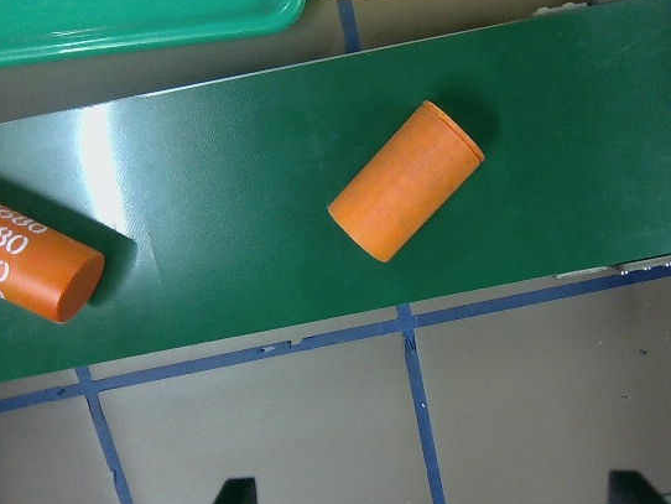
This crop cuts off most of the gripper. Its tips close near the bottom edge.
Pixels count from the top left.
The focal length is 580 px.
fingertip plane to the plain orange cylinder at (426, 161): 0.163 m
